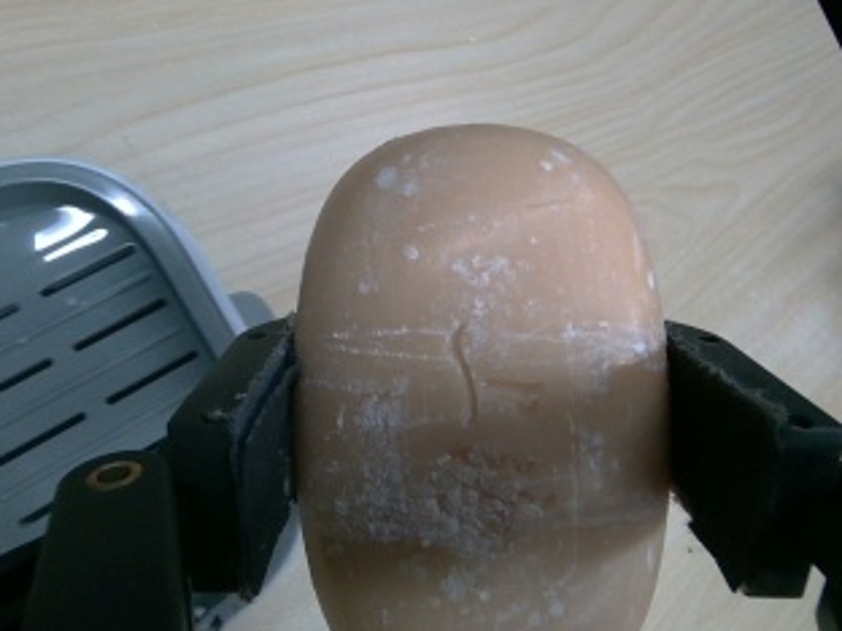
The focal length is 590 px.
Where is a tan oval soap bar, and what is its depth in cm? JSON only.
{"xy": [484, 481], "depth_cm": 7.8}
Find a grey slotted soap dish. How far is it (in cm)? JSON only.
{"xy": [47, 319], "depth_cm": 16.6}
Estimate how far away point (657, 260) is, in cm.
31.4
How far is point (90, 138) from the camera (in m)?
0.196
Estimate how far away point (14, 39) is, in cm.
19.2
